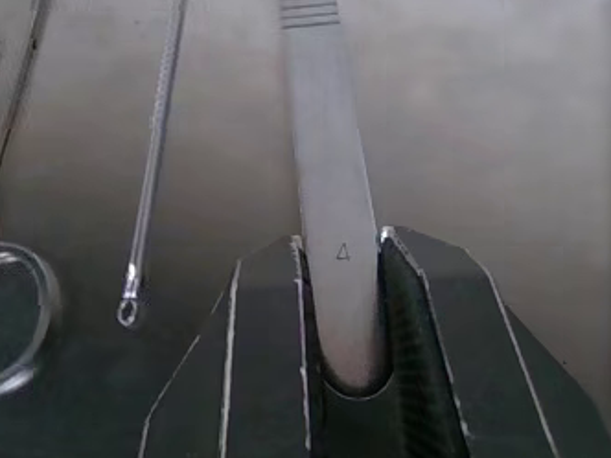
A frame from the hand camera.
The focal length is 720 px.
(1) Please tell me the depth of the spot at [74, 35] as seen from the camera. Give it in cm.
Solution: 14.7
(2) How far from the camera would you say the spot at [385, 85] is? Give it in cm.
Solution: 13.9
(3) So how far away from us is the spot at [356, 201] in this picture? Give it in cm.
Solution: 9.9
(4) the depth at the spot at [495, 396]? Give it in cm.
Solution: 6.5
